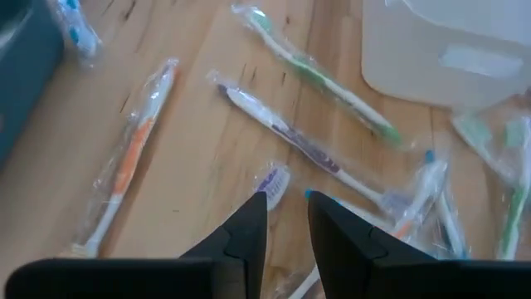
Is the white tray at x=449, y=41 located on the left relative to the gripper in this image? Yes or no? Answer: No
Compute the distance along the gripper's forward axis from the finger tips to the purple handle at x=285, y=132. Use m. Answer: About 0.109 metres
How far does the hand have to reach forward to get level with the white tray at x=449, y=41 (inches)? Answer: About 3.9 inches
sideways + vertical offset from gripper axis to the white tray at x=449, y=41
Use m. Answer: Right: 0.113 metres, up: 0.064 metres
